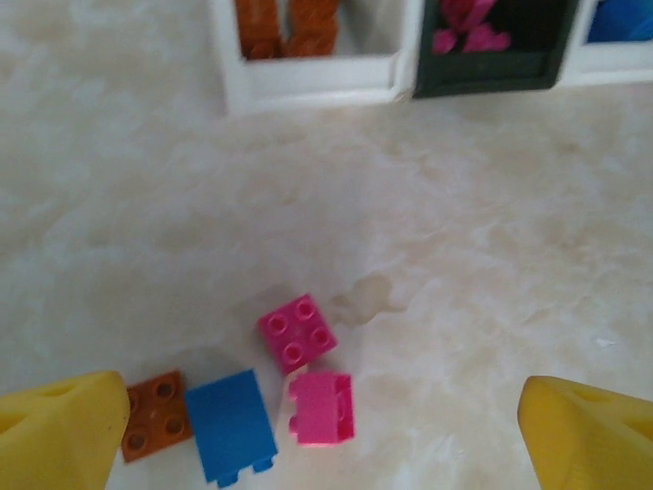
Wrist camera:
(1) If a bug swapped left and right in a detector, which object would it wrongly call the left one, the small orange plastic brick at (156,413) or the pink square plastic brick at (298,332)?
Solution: the pink square plastic brick
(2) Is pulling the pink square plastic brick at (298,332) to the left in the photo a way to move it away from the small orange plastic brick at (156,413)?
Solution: no
